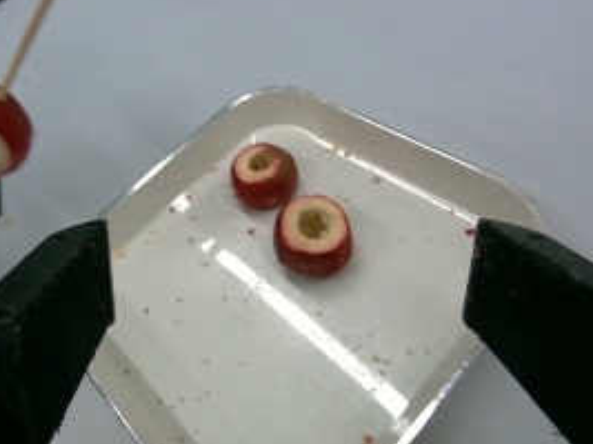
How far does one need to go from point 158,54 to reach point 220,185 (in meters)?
0.135

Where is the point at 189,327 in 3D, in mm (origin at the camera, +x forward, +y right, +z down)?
(186, -42, 41)

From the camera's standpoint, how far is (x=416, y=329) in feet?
0.560

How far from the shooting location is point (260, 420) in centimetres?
16.2

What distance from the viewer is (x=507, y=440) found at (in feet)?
0.493

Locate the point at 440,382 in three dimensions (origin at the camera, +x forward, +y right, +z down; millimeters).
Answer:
(147, 42, 47)

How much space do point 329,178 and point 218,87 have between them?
0.331 feet

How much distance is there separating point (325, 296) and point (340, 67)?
136mm

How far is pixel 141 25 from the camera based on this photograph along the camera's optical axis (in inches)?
13.25

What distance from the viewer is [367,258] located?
0.190m

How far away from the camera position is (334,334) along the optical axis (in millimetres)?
175

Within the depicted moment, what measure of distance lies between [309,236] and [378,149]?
0.057m

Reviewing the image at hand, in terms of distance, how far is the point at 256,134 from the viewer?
0.794ft

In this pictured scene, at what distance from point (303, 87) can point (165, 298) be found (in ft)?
0.440

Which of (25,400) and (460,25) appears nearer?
(25,400)

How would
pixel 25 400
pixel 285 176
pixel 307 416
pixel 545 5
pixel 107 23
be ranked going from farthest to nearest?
1. pixel 107 23
2. pixel 545 5
3. pixel 285 176
4. pixel 307 416
5. pixel 25 400

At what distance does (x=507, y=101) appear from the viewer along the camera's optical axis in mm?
226

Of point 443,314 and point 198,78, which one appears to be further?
point 198,78

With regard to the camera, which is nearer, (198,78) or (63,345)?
(63,345)

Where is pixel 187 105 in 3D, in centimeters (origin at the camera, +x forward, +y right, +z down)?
(27.1, -6.3, -6.7)

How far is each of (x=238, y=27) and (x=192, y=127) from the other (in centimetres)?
9.0

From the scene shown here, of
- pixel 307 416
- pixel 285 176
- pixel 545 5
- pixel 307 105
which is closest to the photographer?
pixel 307 416

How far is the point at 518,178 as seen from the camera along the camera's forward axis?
202 millimetres
